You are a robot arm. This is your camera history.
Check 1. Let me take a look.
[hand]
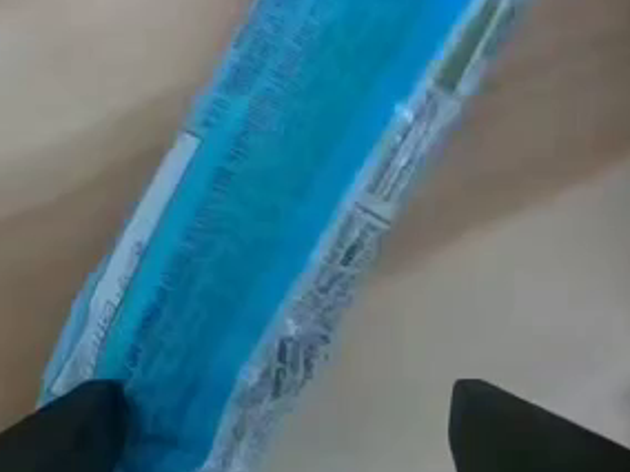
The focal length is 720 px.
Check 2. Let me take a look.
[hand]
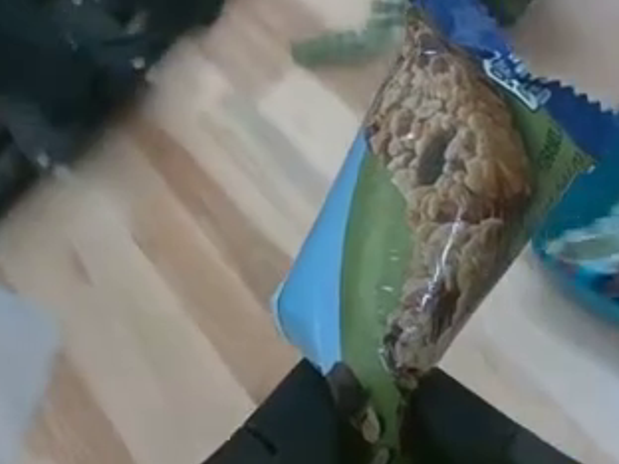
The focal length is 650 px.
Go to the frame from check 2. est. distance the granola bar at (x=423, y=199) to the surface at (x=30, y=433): 442 millimeters
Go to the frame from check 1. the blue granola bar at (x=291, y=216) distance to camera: 101 millimeters
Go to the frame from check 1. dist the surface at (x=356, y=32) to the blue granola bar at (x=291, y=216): 27 millimeters
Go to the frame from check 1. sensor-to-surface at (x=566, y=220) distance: 143 millimeters
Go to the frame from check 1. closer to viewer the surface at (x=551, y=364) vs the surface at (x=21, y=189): the surface at (x=21, y=189)
